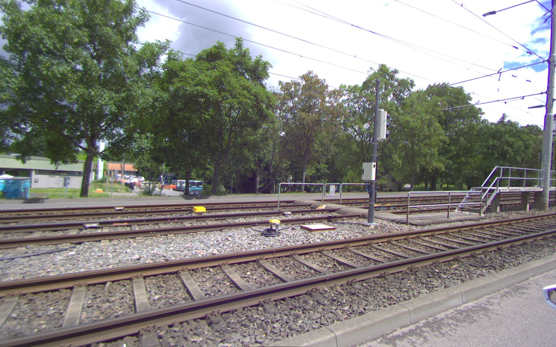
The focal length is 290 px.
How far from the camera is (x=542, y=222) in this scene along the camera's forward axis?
9989mm

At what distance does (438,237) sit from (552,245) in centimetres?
217

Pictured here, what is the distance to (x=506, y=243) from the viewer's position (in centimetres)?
657

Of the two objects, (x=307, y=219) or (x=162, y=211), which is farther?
(x=162, y=211)

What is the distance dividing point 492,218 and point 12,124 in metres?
20.8

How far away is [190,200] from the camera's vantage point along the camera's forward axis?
14.2m

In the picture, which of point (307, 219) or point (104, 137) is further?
point (104, 137)

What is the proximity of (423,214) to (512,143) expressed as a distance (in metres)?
38.3

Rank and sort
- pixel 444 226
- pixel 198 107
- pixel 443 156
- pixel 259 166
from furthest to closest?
1. pixel 443 156
2. pixel 259 166
3. pixel 198 107
4. pixel 444 226

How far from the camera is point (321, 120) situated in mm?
21794

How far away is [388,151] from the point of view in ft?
82.5

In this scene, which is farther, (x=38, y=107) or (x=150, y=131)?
(x=150, y=131)

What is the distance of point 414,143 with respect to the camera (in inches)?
1078

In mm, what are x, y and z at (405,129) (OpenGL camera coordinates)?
(10950, 3870, -24832)

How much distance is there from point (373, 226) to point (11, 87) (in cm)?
1461

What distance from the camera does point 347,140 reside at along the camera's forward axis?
22.3 m

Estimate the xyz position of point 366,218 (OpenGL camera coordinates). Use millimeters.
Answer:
(2783, -1348, -9226)

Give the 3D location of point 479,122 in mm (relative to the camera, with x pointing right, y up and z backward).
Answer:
(30291, 7707, -43215)

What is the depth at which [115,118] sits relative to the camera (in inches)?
593

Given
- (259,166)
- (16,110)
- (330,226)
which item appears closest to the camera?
(330,226)

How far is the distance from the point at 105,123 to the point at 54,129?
226 centimetres

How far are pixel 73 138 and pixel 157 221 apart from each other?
34.3ft

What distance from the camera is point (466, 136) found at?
1630 inches
